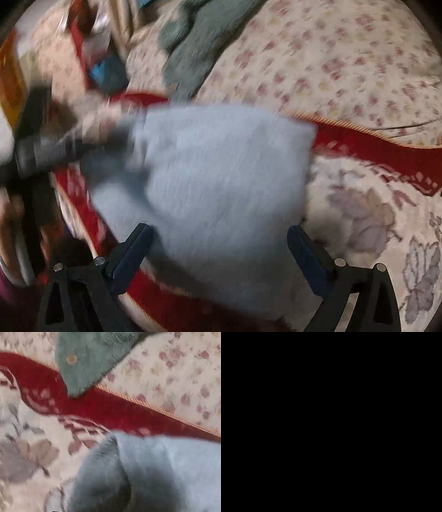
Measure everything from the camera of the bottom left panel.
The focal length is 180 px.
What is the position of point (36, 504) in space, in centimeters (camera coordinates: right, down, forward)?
(-10.9, 10.8, 21.1)

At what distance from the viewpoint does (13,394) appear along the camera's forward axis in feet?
1.228

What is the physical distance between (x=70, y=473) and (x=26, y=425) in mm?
171

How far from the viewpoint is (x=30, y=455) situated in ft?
0.968

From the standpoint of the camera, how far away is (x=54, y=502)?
0.712 feet

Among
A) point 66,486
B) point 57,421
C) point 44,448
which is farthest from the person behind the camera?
point 57,421

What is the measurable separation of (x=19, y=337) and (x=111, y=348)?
336 millimetres

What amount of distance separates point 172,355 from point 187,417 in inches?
6.68

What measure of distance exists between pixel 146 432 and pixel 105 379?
0.168 m

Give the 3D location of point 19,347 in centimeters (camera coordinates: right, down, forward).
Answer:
(-30.4, -25.7, 48.6)

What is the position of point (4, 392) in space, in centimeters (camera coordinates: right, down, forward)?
(-25.0, -8.3, 36.0)

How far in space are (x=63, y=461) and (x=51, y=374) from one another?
257 mm

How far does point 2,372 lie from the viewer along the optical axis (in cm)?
38.0

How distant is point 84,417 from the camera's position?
0.423 m

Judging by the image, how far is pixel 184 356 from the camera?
41.7cm

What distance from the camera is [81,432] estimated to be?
1.227 feet

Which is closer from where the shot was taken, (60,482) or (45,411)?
(60,482)

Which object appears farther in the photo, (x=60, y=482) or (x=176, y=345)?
(x=176, y=345)

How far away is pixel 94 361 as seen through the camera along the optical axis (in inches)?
16.57

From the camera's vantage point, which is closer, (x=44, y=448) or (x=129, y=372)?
(x=44, y=448)

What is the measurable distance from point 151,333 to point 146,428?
0.867 ft

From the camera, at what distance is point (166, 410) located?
0.422 m

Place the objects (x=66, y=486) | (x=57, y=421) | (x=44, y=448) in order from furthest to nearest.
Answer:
(x=57, y=421)
(x=44, y=448)
(x=66, y=486)
